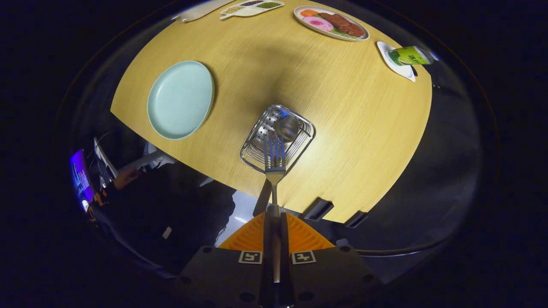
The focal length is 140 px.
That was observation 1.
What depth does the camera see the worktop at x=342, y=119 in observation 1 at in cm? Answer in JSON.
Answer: {"result_cm": 26.1}
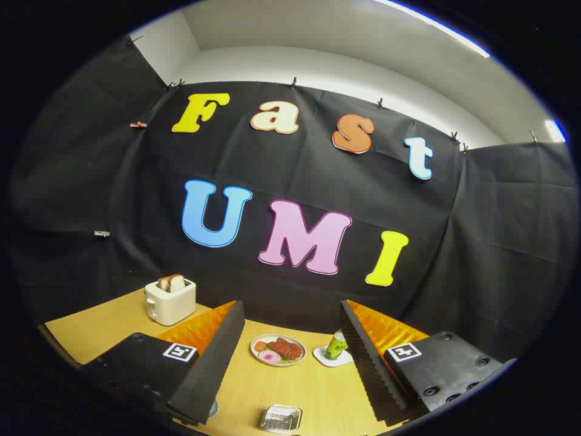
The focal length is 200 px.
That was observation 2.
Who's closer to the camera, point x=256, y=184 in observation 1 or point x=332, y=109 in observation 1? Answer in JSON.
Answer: {"result": "point x=332, y=109 in observation 1"}
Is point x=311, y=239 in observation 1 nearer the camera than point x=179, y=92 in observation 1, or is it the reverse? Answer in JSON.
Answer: {"result": "point x=311, y=239 in observation 1"}
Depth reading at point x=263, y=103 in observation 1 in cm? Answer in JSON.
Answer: {"result_cm": 25.5}
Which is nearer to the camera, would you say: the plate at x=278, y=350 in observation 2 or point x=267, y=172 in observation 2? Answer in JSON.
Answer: {"result": "plate at x=278, y=350 in observation 2"}
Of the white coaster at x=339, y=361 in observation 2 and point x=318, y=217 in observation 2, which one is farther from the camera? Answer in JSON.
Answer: {"result": "point x=318, y=217 in observation 2"}
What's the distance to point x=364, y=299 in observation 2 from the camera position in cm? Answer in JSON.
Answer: {"result_cm": 83.8}
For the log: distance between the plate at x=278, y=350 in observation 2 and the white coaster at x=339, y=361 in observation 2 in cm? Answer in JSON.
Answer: {"result_cm": 23.0}
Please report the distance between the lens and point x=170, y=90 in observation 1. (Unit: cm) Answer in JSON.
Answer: {"result_cm": 22.7}
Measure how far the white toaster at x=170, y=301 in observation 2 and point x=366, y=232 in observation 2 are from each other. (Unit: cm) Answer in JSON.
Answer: {"result_cm": 87.3}
